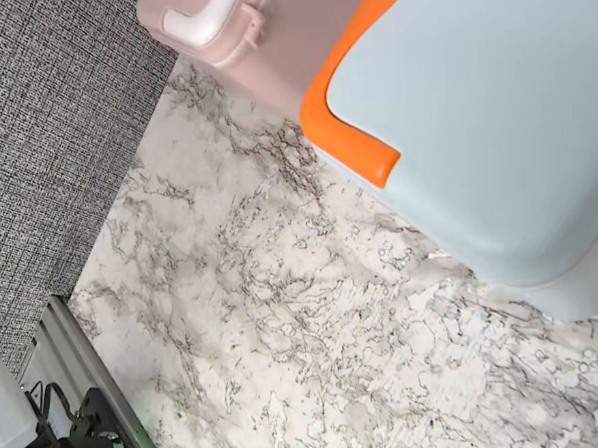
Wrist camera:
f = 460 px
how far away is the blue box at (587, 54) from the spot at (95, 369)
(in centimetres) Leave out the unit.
59.7
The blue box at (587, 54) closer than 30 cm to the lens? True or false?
true
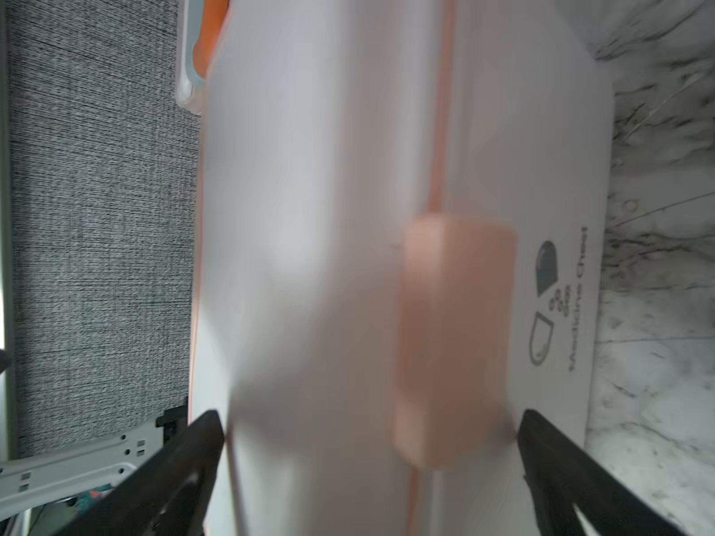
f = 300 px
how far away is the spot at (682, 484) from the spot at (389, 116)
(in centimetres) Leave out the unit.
17.8
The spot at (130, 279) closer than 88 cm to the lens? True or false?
true
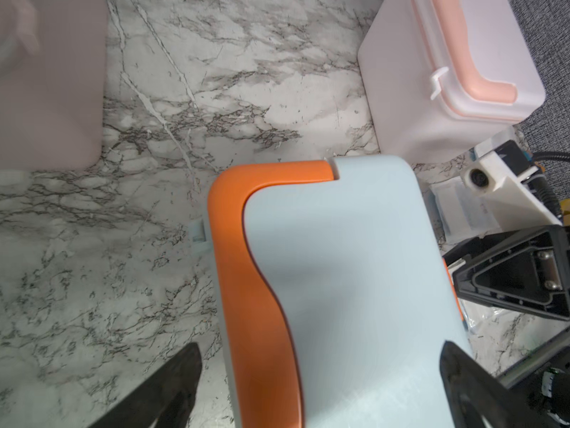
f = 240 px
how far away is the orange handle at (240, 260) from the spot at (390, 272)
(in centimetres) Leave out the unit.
9.7
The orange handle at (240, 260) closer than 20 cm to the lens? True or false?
true
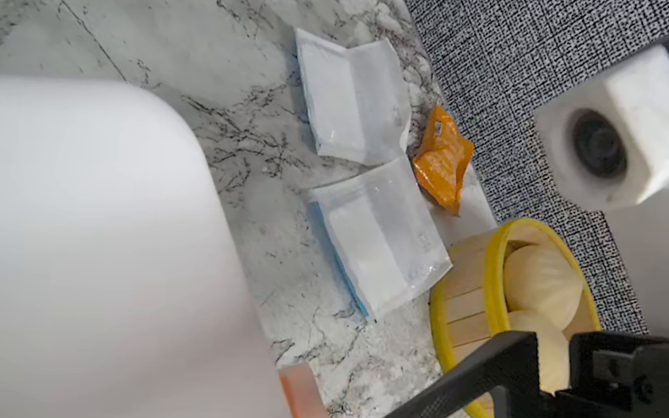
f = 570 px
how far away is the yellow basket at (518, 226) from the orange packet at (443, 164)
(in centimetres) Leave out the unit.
8.4
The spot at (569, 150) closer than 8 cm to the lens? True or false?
false
